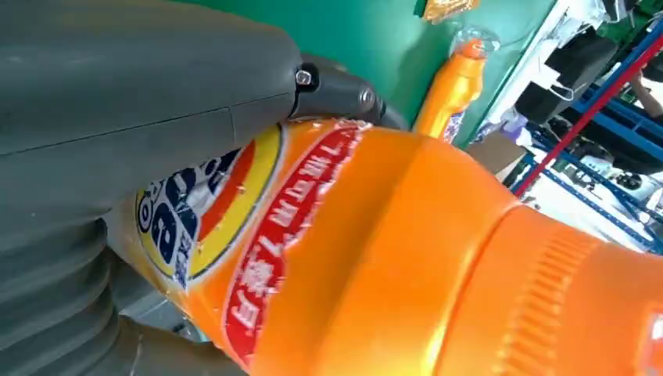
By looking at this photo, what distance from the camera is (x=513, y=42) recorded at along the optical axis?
59.9 cm

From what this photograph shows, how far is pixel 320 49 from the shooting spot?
32.5cm

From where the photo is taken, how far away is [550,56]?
2.452 ft

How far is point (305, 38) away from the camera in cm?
30.3

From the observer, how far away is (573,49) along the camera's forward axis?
29.78 inches
